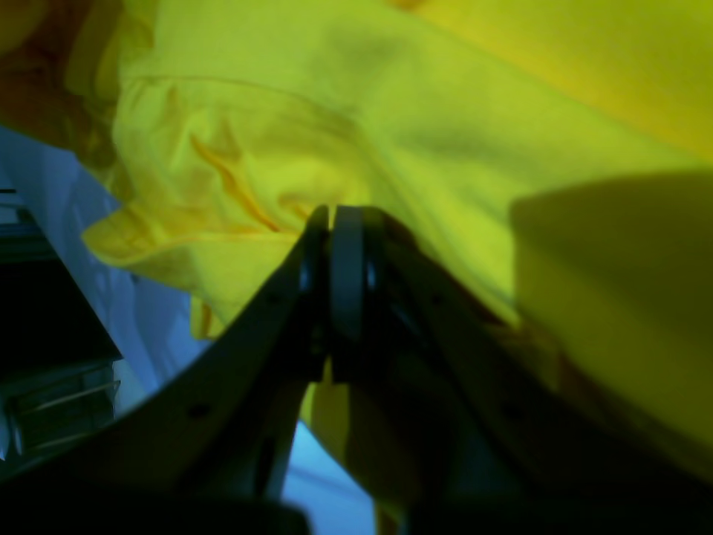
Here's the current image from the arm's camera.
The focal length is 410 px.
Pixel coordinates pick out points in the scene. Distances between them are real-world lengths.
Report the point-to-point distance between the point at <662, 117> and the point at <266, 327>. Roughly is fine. ~83mm
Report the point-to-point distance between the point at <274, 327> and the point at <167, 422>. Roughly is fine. ~24mm
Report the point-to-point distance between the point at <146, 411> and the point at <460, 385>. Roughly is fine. ~47mm
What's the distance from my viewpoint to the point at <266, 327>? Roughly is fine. Estimated at 75mm.
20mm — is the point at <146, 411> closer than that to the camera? no
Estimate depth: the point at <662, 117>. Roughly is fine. Somewhere near 75mm.
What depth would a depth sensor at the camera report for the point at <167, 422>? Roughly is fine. The point at <167, 422> sits about 56mm away.
